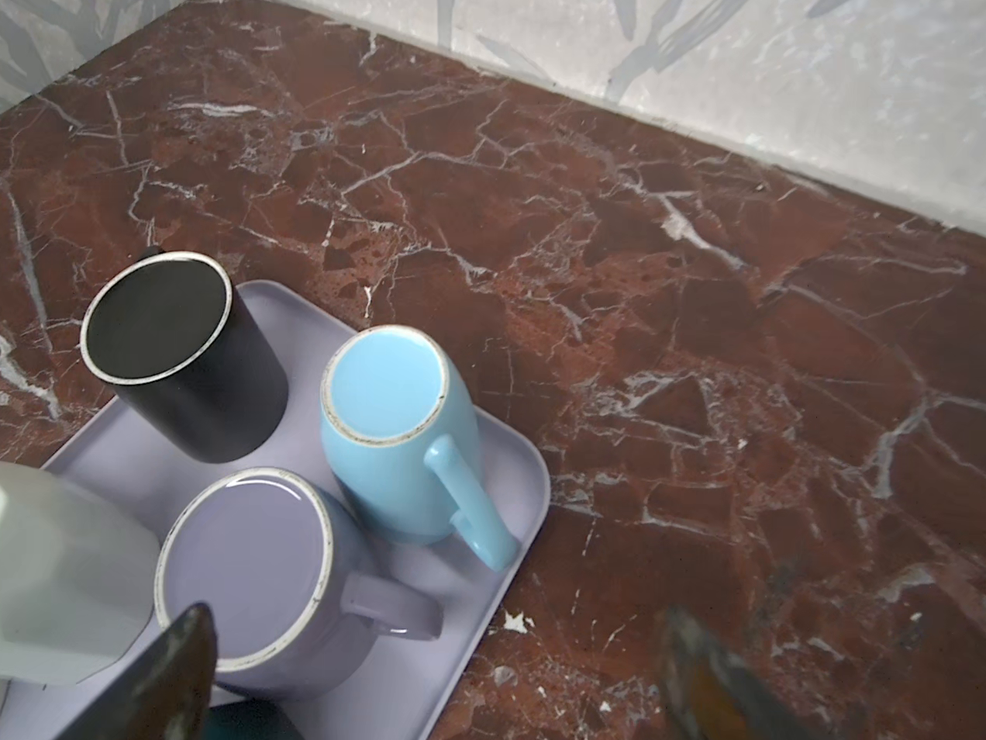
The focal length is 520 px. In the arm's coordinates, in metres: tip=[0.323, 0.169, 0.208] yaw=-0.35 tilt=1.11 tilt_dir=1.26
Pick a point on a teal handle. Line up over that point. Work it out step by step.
Teal handle: pixel (481, 529)
Where the gripper would land: (469, 701)
Offset right in the picture ≈ 0.009 m
Offset up in the picture ≈ 0.059 m
Picture right, in the arm's axes = (cos(yaw), sin(yaw)) = (cos(-0.35), sin(-0.35)) = (0.939, -0.343)
Picture up, in the arm's axes = (-sin(yaw), cos(yaw)) = (0.343, 0.939)
Move = offset right * picture right + offset up * picture up = 0.009 * (0.939, -0.343) + 0.059 * (0.343, 0.939) = (0.029, 0.052) m
Target = tip + move = (0.323, 0.169) + (0.029, 0.052) = (0.352, 0.221) m
Length of the move = sqrt(0.029^2 + 0.052^2) = 0.060 m
Lined up already (within 0.02 m)? 0.060 >= 0.02, so no
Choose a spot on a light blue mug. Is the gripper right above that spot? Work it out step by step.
Light blue mug: pixel (398, 426)
Where the gripper would land: (469, 701)
Offset right in the picture ≈ -0.024 m
Offset up in the picture ≈ 0.085 m
Picture right, in the arm's axes = (cos(yaw), sin(yaw)) = (cos(-0.35), sin(-0.35)) = (0.939, -0.343)
Picture up, in the arm's axes = (-sin(yaw), cos(yaw)) = (0.343, 0.939)
Move = offset right * picture right + offset up * picture up = -0.024 * (0.939, -0.343) + 0.085 * (0.343, 0.939) = (0.007, 0.088) m
Target = tip + move = (0.323, 0.169) + (0.007, 0.088) = (0.330, 0.257) m
Length of the move = sqrt(0.007^2 + 0.088^2) = 0.088 m
Lined up (within 0.02 m)? 0.088 >= 0.02, so no
